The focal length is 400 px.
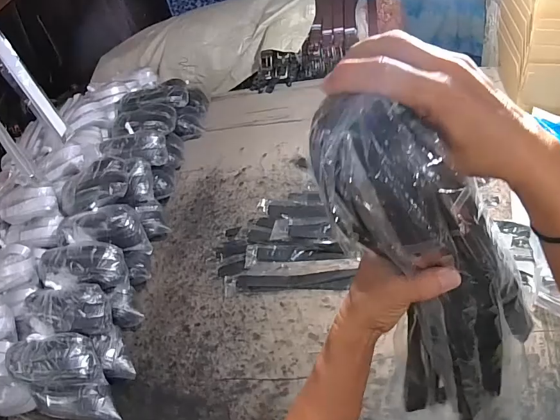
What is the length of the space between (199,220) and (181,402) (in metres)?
0.475

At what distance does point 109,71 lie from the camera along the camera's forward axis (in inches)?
62.92

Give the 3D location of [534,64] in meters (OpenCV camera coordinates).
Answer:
(0.602, -0.386, 0.787)

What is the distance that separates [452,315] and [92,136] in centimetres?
123.9

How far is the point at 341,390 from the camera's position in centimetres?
33.0

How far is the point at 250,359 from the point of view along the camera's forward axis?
2.494 feet

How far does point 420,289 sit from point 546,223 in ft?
0.365

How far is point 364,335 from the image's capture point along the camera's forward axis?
33.3 centimetres

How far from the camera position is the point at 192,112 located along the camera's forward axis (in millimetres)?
1279

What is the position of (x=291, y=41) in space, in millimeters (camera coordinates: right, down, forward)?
(12, -581, 1288)

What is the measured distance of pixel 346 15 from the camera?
128.4 centimetres

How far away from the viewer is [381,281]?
1.022ft

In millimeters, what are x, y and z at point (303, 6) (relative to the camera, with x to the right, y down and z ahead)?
(40, -708, 1249)

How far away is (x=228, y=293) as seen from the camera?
88.2 cm

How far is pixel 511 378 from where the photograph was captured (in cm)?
55.6
